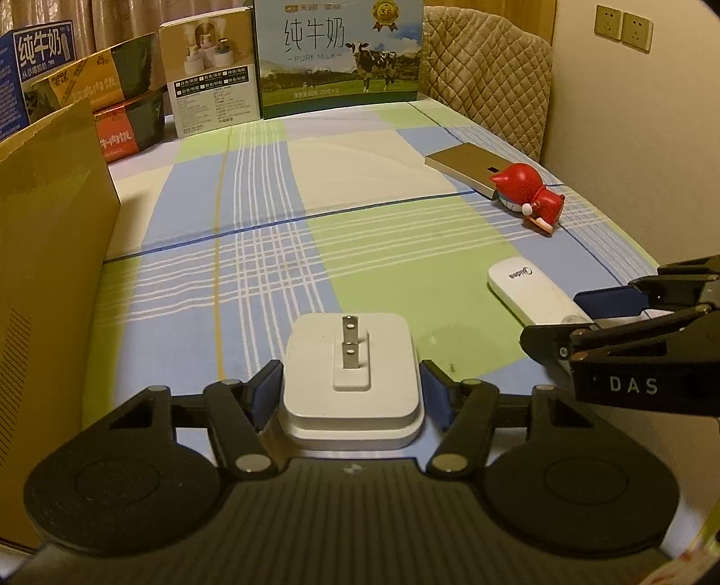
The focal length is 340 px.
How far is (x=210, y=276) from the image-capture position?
21.9 cm

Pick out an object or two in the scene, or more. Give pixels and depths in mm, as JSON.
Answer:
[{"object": "checked cloth", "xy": [269, 251], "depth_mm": 237}, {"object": "white plug", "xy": [351, 373], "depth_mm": 130}]

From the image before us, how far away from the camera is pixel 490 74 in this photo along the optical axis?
1.969 feet

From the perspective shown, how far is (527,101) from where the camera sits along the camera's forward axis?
657 millimetres

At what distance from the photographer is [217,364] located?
0.169 meters

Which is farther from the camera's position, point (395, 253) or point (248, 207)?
point (248, 207)

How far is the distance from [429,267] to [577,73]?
33.42 inches

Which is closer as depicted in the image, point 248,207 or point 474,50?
point 248,207

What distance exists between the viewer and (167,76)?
34.6cm

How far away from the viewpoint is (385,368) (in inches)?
5.30

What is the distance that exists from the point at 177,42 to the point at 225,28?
6.8 cm

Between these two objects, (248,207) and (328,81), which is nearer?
(248,207)

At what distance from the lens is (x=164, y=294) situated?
20.6cm

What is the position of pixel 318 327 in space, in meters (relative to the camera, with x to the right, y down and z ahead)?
(-0.015, 0.019, 0.151)

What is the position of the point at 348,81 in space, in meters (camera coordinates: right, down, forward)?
(-0.006, -0.317, 0.458)

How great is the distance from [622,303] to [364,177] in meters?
0.248

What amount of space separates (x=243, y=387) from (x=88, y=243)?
0.677 ft

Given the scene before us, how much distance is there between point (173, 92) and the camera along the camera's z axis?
36.6 cm
